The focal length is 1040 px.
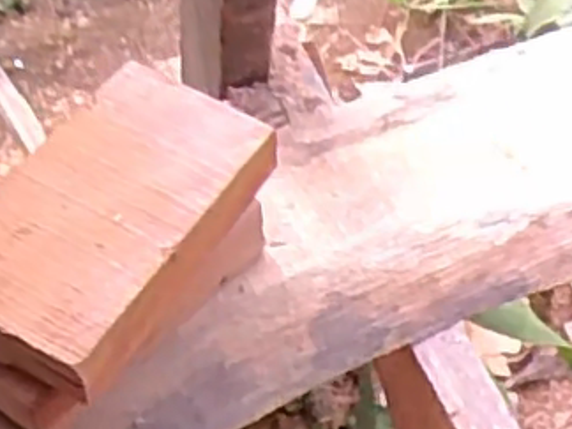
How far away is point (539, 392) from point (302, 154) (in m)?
0.79

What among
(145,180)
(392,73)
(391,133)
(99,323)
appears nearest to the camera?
(99,323)

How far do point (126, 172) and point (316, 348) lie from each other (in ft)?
0.46

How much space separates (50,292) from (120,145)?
0.09 metres

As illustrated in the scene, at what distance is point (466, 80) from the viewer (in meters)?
0.67

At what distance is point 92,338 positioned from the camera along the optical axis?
17.53 inches

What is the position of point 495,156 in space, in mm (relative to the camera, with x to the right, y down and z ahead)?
(128, -36, 629)

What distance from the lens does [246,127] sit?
0.52 m

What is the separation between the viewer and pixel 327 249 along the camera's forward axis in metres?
0.57

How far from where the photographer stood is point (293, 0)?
2.63m

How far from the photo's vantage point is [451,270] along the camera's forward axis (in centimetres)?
58.3

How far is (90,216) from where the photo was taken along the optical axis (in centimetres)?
48.4

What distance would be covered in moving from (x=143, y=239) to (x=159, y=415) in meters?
0.10

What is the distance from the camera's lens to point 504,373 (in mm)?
1310

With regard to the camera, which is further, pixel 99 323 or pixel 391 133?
pixel 391 133

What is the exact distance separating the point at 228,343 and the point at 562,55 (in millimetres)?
314

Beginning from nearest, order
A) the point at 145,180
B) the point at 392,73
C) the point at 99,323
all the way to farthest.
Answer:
the point at 99,323
the point at 145,180
the point at 392,73

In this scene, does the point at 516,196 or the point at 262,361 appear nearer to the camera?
the point at 262,361

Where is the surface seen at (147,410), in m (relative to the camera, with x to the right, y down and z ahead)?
(-0.069, 0.098, 0.524)

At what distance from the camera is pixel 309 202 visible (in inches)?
23.33

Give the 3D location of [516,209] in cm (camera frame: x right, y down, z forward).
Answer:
(13.6, -0.3, 60.5)

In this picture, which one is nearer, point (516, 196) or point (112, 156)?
point (112, 156)

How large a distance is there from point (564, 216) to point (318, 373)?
179mm
